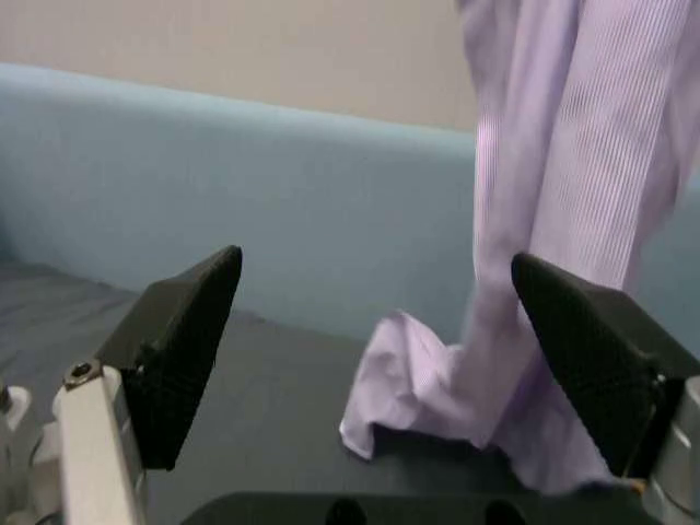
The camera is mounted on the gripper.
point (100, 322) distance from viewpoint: 727 millimeters.
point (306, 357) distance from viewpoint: 689 millimeters.
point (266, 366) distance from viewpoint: 647 millimeters.
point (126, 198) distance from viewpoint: 813 millimeters.
